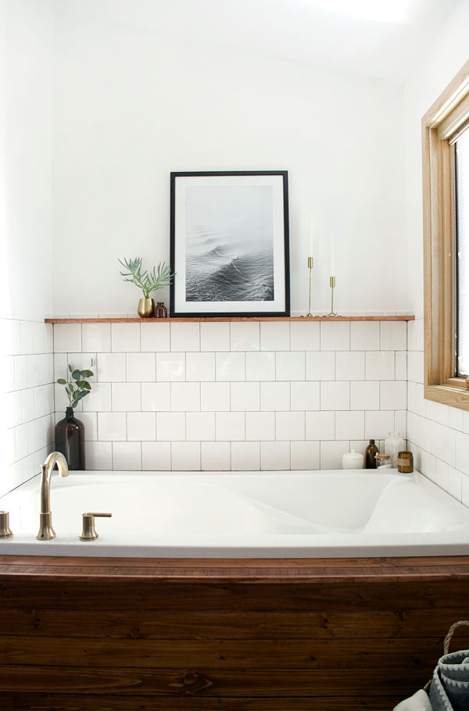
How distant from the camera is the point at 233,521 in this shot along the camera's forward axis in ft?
6.50

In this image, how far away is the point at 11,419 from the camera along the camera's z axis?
1927 millimetres

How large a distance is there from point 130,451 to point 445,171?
2017 millimetres

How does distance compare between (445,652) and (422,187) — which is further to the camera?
(422,187)

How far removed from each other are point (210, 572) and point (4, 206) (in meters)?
1.68

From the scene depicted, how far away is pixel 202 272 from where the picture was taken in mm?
2273

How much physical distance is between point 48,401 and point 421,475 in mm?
1883

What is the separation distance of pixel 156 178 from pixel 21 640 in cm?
205

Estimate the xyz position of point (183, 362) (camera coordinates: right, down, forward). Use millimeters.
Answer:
(-268, 35, 2322)

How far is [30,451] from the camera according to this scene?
6.88ft

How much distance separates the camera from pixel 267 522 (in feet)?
6.50

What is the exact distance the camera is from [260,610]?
130 centimetres

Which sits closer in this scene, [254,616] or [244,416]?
[254,616]

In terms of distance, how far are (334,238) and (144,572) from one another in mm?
1786

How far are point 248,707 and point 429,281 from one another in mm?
1728

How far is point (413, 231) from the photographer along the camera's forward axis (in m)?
2.21

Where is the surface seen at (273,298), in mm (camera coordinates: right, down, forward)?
(200, -291, 2250)

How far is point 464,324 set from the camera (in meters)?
1.85

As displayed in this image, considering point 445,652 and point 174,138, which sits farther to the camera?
point 174,138

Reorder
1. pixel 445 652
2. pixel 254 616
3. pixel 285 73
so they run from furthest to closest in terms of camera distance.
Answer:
pixel 285 73
pixel 254 616
pixel 445 652

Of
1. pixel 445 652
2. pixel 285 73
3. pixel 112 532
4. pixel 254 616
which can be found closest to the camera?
pixel 445 652

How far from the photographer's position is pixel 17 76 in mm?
1989

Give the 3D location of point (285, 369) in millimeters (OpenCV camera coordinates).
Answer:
(267, 75, 2316)
